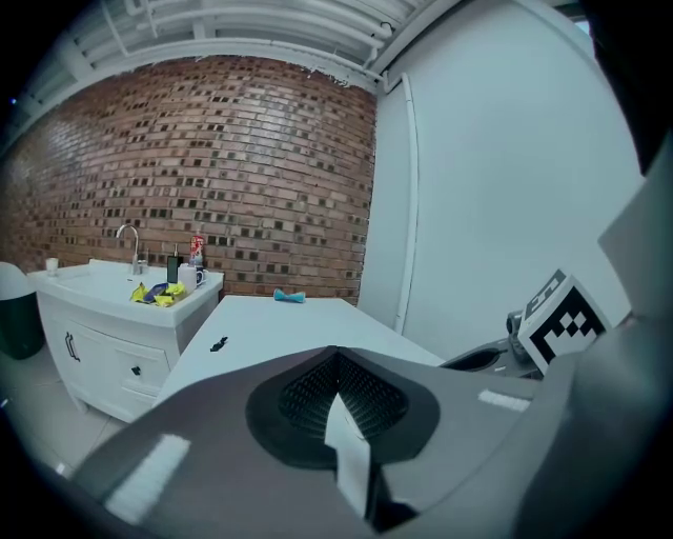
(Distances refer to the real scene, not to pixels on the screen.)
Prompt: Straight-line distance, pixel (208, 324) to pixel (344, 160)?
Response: 44.3 inches

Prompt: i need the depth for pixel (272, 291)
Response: 33.8 inches

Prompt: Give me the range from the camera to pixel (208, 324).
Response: 14.5 inches

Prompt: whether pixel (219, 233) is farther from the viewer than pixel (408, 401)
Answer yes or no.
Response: yes

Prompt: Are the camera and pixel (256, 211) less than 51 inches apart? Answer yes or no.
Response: yes

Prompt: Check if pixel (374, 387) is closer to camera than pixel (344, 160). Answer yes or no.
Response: yes

